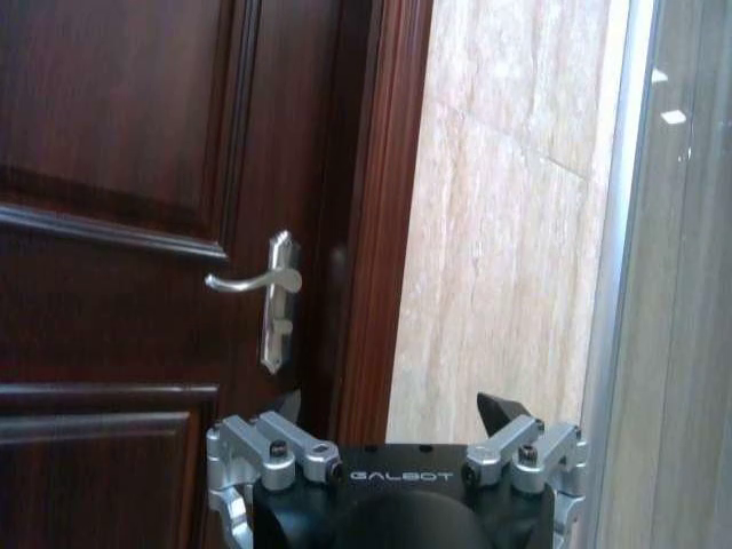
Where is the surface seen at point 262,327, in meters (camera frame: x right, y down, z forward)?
(-0.149, 0.053, 0.504)

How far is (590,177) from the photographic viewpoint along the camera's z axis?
0.713m

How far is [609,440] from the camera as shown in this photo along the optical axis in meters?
0.712

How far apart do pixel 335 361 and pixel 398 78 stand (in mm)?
277

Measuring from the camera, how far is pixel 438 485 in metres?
0.120

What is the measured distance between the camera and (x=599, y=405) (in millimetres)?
718

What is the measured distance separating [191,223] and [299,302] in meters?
0.156

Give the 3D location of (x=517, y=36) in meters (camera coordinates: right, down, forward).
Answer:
(0.229, -0.284, 0.588)

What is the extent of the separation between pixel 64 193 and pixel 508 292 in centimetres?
59.7

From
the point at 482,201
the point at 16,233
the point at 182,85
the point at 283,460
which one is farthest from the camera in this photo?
the point at 482,201

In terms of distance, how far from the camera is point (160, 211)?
17.29 inches

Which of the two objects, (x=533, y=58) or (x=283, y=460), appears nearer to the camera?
(x=283, y=460)

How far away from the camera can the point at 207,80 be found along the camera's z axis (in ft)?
1.490

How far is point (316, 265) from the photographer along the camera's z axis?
1.721ft

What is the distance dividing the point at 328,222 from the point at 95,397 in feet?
1.030

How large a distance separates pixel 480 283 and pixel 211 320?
38.9 centimetres

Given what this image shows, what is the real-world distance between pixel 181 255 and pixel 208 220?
0.046 metres

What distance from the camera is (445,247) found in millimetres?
537

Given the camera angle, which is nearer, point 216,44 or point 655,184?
point 216,44

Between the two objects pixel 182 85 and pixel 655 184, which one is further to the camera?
pixel 655 184

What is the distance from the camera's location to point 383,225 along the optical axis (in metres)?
0.463

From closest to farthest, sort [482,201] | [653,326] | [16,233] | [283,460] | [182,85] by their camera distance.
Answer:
[283,460]
[16,233]
[182,85]
[482,201]
[653,326]

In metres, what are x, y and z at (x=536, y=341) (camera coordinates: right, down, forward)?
(0.290, 0.087, 0.655)
